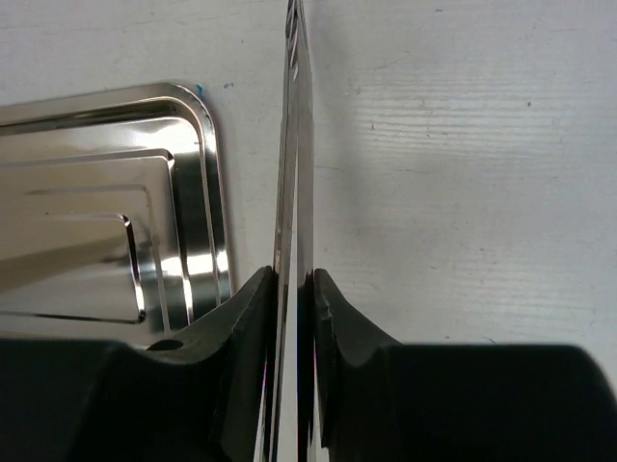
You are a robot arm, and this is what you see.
Depth to the spot at pixel 96,261, please.
[A] 11.8 inches
[B] 20.2 inches
Answer:
A
Which object, the spot at pixel 517,272 or the spot at pixel 228,366, has more distance to the camera?
[A] the spot at pixel 228,366
[B] the spot at pixel 517,272
Answer:
B
How far from the camera would you say the spot at pixel 216,262 is?
[A] 20.9 inches
[B] 2.6 inches
[C] 10.5 inches
[D] 5.3 inches
Answer:
C
Let me check the distance from the spot at pixel 96,261 to the spot at pixel 228,366.
[A] 18.9 inches
[B] 10.5 inches
Answer:
B
Depth to the spot at pixel 548,334, please.
[A] 4.2 inches
[B] 8.4 inches
Answer:
B
